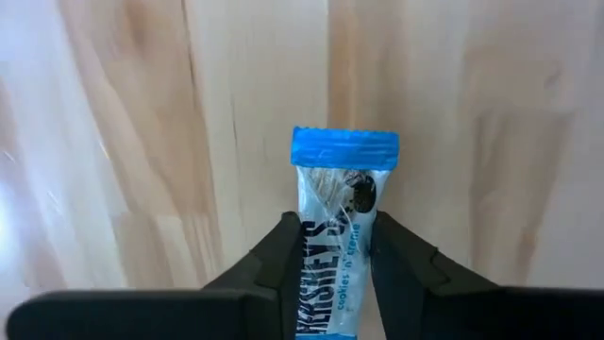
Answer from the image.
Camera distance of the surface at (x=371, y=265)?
3.7in

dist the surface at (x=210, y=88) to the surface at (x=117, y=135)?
1.5in

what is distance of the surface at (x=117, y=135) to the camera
4.3in

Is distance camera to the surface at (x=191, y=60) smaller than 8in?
Yes

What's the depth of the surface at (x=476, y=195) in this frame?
4.8in

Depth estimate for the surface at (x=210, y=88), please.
4.1in

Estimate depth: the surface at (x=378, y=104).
4.3in

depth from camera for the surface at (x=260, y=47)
4.0in

